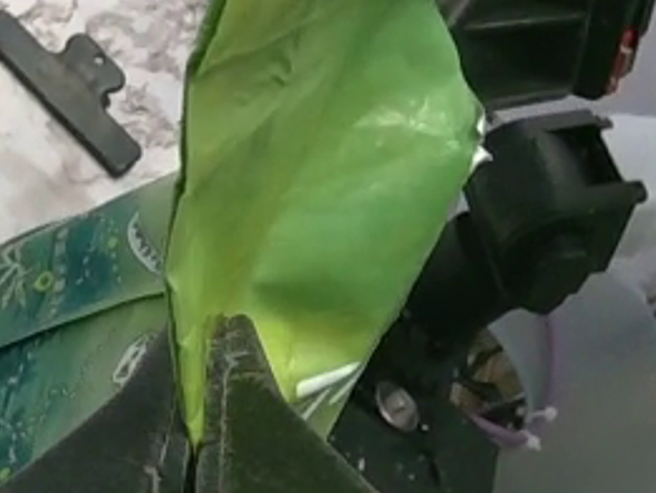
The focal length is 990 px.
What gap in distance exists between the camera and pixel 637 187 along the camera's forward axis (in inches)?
19.36

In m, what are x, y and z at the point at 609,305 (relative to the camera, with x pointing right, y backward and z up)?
(0.226, -0.815, -0.047)

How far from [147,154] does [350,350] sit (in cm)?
35.5

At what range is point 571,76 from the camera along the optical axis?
0.299 m

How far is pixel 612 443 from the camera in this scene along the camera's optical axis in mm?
684

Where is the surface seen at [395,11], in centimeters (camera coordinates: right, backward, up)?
(1.1, -16.0, 3.8)

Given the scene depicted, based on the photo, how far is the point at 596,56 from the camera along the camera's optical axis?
0.971 feet

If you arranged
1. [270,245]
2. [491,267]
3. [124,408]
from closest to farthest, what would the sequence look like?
1. [124,408]
2. [270,245]
3. [491,267]

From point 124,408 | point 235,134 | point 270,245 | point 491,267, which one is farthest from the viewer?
point 491,267

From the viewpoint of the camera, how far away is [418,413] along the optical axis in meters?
0.537

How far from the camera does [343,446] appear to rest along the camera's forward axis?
0.484 meters

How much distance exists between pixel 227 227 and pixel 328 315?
32 millimetres

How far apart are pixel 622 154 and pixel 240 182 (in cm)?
40.1

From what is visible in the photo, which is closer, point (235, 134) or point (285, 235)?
point (235, 134)

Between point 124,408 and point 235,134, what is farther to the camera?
point 235,134

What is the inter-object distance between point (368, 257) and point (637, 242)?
0.380 m

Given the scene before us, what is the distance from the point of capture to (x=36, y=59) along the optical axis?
474 mm

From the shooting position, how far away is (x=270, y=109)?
0.136 meters

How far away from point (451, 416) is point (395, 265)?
0.407 metres

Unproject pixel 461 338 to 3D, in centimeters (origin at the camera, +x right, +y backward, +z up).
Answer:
(7.4, -56.8, -5.2)

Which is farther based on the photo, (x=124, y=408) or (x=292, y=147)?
(x=292, y=147)

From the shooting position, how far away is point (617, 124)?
51.4 centimetres

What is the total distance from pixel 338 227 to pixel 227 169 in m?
0.034
